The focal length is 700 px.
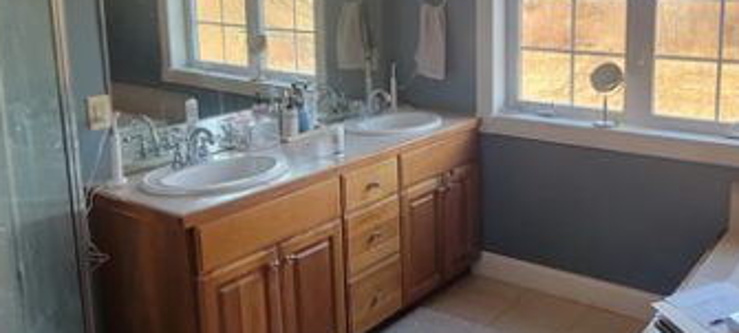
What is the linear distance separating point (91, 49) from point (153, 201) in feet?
1.89

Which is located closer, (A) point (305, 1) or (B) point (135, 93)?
(B) point (135, 93)

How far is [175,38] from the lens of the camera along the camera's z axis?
9.05 ft

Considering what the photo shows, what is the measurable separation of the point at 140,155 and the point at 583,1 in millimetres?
1875

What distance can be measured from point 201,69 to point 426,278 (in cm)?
131

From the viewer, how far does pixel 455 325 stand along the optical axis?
10.1ft

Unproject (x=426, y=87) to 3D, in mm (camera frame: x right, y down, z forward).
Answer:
(306, -406, 3537)

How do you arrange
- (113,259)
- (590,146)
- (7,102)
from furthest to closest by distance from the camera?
(590,146), (113,259), (7,102)

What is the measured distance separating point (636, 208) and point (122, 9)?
2.13 m

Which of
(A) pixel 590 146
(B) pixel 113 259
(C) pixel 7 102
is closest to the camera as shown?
(C) pixel 7 102

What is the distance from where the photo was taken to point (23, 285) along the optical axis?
85.4 inches

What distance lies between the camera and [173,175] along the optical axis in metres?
2.57

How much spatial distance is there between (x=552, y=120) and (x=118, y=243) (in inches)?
71.0

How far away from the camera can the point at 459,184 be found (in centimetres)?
330

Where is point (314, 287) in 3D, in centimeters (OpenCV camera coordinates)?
(-17, 43, 269)

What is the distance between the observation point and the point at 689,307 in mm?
1906

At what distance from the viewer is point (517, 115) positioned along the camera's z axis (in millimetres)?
3248

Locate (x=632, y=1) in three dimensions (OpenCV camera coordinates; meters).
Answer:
(1.11, -0.70, 2.77)

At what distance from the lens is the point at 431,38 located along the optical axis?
3.36 metres

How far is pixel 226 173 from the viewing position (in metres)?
2.70

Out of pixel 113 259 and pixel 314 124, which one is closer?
pixel 113 259

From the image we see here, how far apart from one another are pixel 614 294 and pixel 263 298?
154cm

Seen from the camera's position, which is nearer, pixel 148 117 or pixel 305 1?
pixel 148 117
